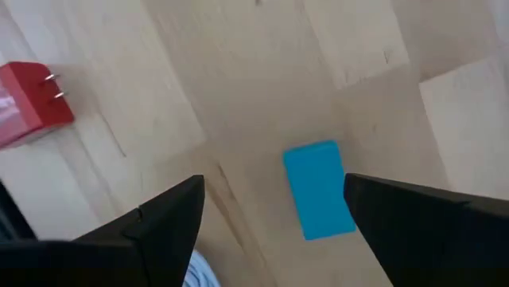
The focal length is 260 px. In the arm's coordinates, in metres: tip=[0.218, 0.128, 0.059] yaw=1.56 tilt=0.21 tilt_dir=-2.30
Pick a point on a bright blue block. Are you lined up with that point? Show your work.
Bright blue block: pixel (315, 171)
Going straight down, the gripper lands at: (285, 149)
Gap right in the picture ≈ 0.019 m
Gap up in the picture ≈ -0.013 m
Picture right, in the arm's axes = (cos(yaw), sin(yaw)) = (cos(1.56), sin(1.56)) = (0.011, 1.000)
Picture up, in the arm's axes = (-sin(yaw), cos(yaw)) = (-1.000, 0.011)
Move = gap right * picture right + gap up * picture up = 0.019 * (0.011, 1.000) + (-0.013) * (-1.000, 0.011) = (0.013, 0.019) m
Target = tip + move = (0.218, 0.128) + (0.013, 0.019) = (0.231, 0.147) m
Distance to move = sqrt(0.013^2 + 0.019^2) = 0.023 m
Lined up (within 0.02 m)? 0.023 >= 0.02, so no
